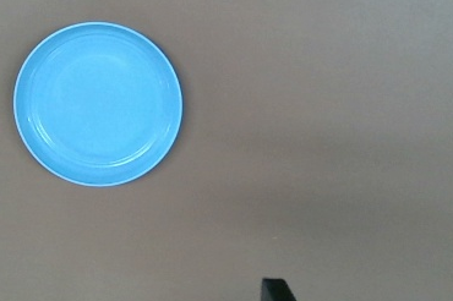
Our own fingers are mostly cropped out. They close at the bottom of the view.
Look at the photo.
For the next grasp on the plate at (98, 91), shift left or shift right?
[A] right
[B] left
[B]
How far ahead of the fingertips, along the approach axis, is the plate at (98, 91)?
[A] 19.6cm
[B] 4.4cm
[C] 9.3cm
[D] 41.6cm
[D]
